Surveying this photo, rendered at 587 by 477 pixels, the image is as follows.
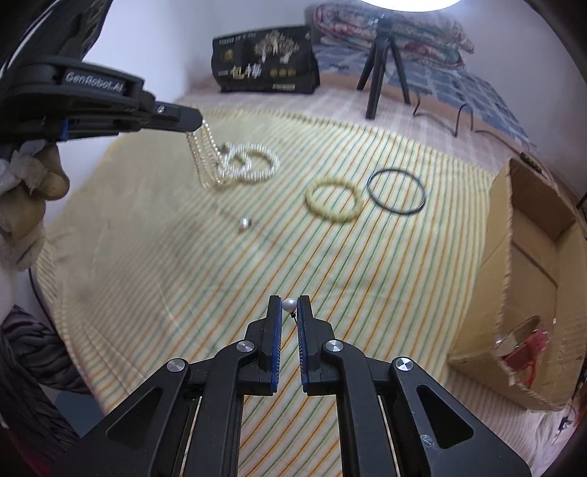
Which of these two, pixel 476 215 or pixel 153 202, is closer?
pixel 476 215

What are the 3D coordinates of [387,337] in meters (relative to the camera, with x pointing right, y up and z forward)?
(0.077, -0.072, 0.154)

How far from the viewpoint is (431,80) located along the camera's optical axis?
505 mm

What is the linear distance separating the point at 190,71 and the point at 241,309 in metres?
0.643

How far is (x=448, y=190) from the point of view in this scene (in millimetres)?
220

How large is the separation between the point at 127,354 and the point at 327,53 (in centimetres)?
105.0

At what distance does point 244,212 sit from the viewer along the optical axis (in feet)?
0.753

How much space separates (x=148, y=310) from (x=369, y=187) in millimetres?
264

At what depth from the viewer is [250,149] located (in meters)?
0.284

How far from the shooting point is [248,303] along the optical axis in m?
0.180

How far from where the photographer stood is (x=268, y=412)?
134 millimetres

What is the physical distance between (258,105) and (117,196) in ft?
0.971

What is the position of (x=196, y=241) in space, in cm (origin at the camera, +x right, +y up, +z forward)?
(-9.5, 0.2, 21.8)

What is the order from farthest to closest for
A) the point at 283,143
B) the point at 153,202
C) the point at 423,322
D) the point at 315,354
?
the point at 283,143 > the point at 153,202 > the point at 423,322 > the point at 315,354

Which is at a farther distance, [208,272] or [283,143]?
[283,143]

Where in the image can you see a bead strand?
(200, 157)

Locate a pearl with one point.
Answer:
[289,304]

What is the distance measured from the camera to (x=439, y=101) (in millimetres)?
361

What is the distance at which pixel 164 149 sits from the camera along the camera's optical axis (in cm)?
31.9
